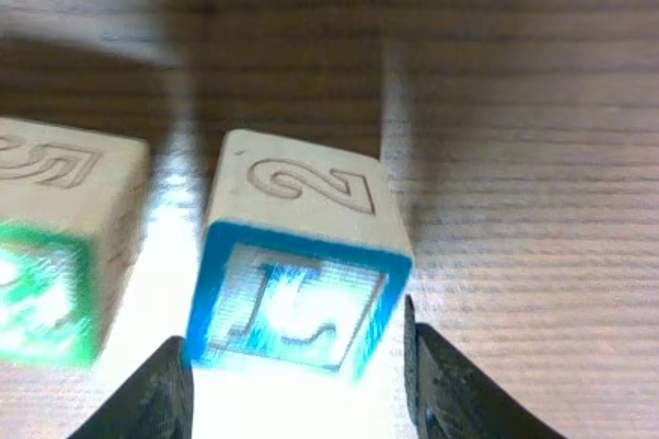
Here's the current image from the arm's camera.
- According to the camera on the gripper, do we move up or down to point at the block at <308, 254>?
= up
